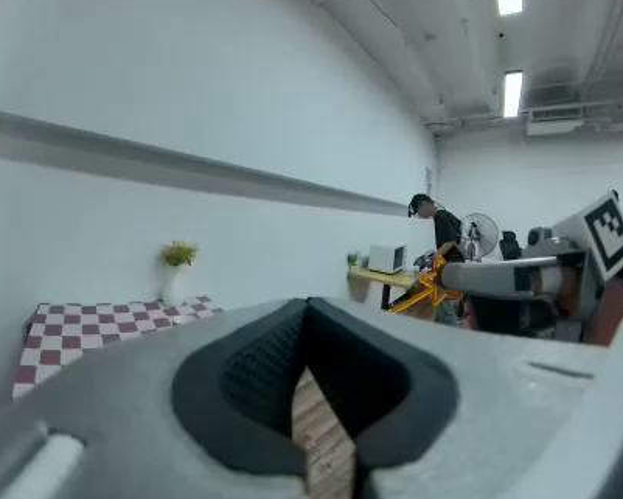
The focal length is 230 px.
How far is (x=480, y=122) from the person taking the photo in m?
3.314

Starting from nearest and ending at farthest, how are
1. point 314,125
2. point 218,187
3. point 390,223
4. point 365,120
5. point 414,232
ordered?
point 218,187, point 314,125, point 365,120, point 390,223, point 414,232

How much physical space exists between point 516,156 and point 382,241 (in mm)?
3493

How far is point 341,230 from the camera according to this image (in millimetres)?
2184

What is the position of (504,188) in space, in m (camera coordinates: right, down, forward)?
(3.746, -0.970, 3.714)

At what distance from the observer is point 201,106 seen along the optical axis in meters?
0.896

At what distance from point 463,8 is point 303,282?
3.072 metres

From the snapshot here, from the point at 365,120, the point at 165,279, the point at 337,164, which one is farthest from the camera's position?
the point at 365,120

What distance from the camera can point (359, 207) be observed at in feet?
7.883

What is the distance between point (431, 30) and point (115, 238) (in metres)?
3.316

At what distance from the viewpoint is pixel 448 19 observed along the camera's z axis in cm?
148.3

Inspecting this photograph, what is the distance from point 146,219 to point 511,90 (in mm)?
3797

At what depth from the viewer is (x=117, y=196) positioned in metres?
0.847

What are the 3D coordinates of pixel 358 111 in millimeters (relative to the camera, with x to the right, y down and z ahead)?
(453, -1282, 1922)

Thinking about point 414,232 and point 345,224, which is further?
point 414,232

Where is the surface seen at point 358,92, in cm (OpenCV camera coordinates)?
(46.6, -148.8, 189.7)

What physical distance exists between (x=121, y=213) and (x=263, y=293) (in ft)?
3.213

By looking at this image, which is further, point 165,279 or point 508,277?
point 165,279

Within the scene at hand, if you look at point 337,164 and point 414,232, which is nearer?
point 337,164

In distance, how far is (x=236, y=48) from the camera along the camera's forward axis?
3.074 feet

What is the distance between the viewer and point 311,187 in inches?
70.61

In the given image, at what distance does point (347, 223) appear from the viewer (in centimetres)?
225.7

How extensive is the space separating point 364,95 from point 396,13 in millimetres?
987
